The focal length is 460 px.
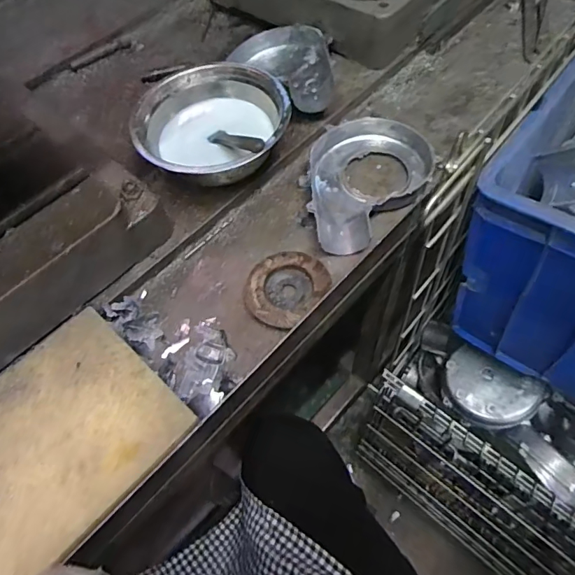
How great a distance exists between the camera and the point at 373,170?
0.607 metres

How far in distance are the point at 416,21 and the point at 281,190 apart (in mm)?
328

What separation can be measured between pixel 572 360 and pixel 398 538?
70.0 cm

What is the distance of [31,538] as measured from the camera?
374 mm

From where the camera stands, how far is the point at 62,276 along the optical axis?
18.32 inches

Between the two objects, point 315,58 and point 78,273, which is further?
point 315,58

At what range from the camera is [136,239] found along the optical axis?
1.687ft

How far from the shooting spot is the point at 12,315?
0.446 m

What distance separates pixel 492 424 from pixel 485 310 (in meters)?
0.198

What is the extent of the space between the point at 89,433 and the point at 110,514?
7.5cm

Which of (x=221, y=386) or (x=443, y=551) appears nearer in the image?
(x=221, y=386)

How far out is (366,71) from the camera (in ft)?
2.193

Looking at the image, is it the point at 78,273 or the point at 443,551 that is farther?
the point at 443,551

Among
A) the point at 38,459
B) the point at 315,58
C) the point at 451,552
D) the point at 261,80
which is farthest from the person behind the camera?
the point at 451,552

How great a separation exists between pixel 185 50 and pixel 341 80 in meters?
0.299

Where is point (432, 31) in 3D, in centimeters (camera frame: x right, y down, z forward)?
(22.8, -40.1, 72.6)

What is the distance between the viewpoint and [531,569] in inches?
33.72

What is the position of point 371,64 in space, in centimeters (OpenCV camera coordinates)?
(12.3, -32.8, 68.0)

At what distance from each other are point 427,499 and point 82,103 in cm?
97.1

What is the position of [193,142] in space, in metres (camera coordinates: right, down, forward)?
(-0.121, -0.187, 0.597)

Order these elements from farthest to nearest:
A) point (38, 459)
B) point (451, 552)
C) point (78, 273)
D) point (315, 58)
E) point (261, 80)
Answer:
point (451, 552), point (315, 58), point (261, 80), point (78, 273), point (38, 459)

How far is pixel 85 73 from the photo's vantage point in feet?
2.494

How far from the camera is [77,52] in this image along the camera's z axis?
77.0cm
